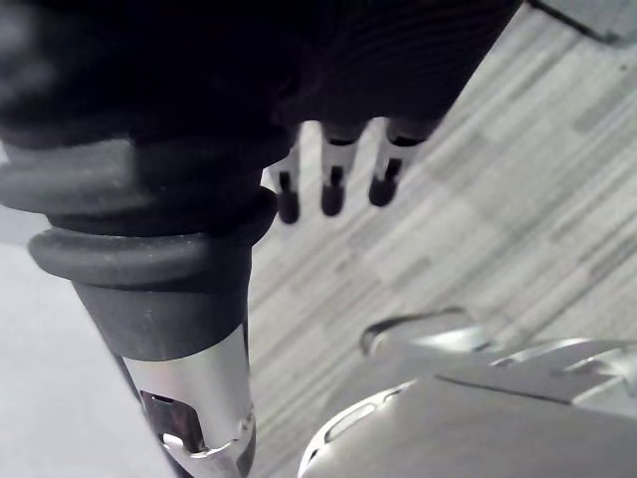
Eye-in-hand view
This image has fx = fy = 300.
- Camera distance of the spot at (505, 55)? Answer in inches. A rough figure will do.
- approximately 24 inches
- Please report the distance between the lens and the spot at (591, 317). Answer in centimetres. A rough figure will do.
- approximately 51 centimetres
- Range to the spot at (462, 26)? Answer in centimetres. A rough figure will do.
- approximately 7 centimetres
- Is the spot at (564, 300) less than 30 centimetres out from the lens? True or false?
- false
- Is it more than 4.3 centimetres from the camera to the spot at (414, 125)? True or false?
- true
